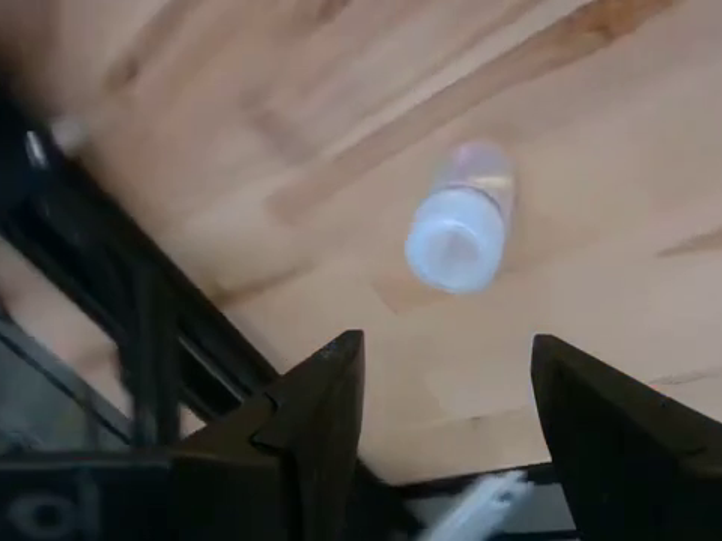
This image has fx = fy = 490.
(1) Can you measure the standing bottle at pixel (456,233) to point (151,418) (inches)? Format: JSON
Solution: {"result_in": 8.0}
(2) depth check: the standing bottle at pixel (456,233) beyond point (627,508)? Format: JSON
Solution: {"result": true}
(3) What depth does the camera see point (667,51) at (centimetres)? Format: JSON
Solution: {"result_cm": 15.7}
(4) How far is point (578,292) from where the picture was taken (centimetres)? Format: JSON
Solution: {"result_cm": 22.2}
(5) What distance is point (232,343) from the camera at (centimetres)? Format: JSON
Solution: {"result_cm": 31.1}
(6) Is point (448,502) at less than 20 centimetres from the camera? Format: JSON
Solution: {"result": false}
